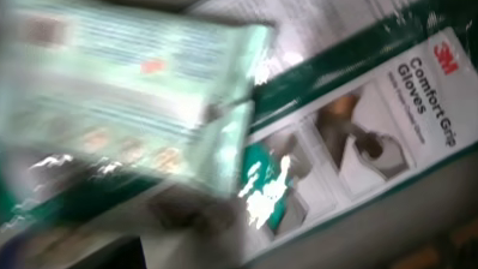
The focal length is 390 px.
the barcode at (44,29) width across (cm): 1.5
